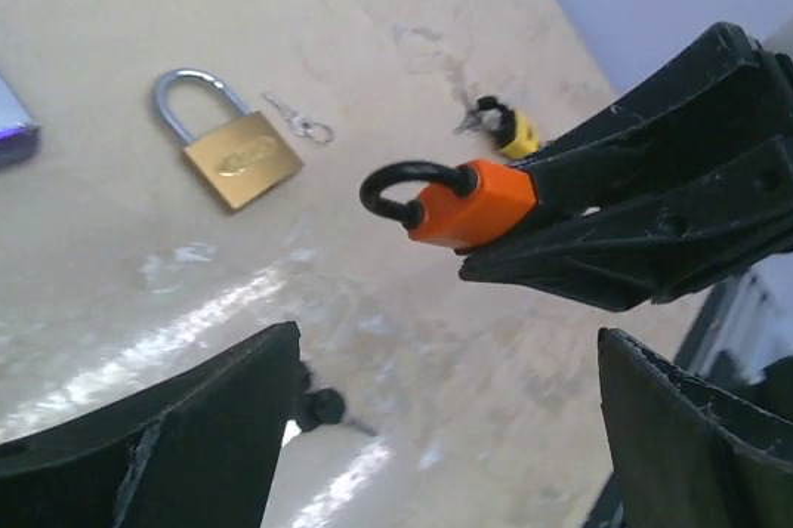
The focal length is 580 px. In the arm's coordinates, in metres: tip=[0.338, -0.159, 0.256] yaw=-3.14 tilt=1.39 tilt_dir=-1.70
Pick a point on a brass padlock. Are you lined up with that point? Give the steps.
Brass padlock: pixel (231, 150)
Going straight down, the gripper lands at: (193, 455)
Gap right in the image ≈ -0.024 m (measured in the arm's xy plane; from this camera angle, the point appears right of the landing spot)
Gap up in the image ≈ 0.188 m
Image right, in the arm's axes = (cos(yaw), sin(yaw)) = (cos(-3.14), sin(-3.14)) = (-1.000, -0.002)
Image up, in the arm's axes = (-sin(yaw), cos(yaw)) = (0.002, -1.000)
Move = gap right × image right + gap up × image up = -0.024 × (-1.000, -0.002) + 0.188 × (0.002, -1.000) = (0.024, -0.188) m
New position = tip + move = (0.338, -0.159) + (0.024, -0.188) = (0.362, -0.347) m
Distance to move = √(0.024² + (-0.188)²) = 0.190 m
Lined up (within 0.02 m)? 0.190 ≥ 0.02, so no
